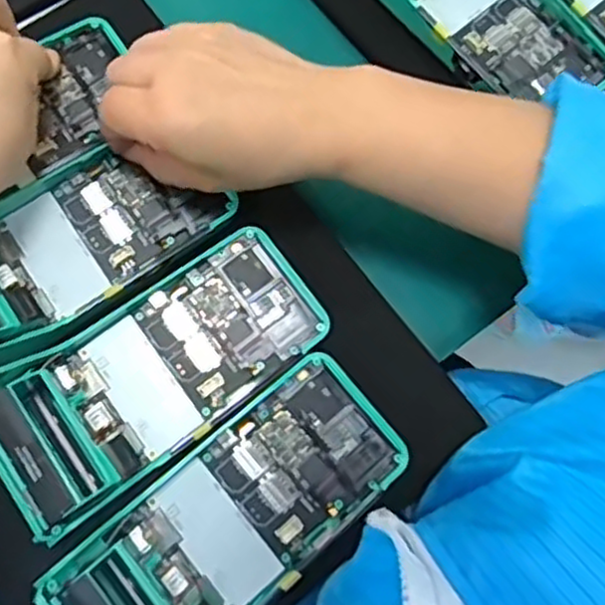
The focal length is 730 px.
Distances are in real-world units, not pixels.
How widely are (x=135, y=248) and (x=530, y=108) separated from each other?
0.687 feet

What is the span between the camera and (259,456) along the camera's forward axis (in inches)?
14.62

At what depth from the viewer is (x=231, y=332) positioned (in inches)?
15.05

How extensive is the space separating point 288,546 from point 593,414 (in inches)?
6.08

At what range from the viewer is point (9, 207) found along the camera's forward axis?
37.8 centimetres

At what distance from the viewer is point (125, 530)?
1.110 ft

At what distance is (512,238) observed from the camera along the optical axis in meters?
0.35

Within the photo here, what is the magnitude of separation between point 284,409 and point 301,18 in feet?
0.80

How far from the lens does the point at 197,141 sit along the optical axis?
329 mm

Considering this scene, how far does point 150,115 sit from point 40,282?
11.2 centimetres

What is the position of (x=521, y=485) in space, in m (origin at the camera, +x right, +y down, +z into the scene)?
(0.079, 0.065, 0.284)

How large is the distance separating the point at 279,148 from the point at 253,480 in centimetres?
16.2

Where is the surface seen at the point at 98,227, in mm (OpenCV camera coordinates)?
(-111, -41, 385)

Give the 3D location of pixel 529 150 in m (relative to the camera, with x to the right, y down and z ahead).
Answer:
(0.101, -0.069, 0.331)

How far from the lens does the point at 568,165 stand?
32.0cm

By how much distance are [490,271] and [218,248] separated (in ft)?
0.49

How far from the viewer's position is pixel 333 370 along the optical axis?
0.38 meters

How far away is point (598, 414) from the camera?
0.30 meters
